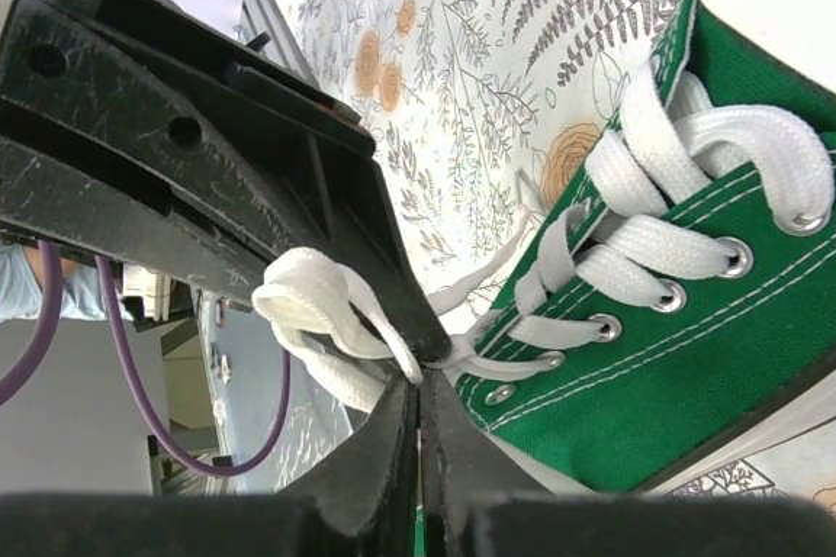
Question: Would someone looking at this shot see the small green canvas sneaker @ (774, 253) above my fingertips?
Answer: Yes.

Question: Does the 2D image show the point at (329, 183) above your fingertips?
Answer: Yes.

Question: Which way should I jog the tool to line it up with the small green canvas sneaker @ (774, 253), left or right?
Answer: Right.

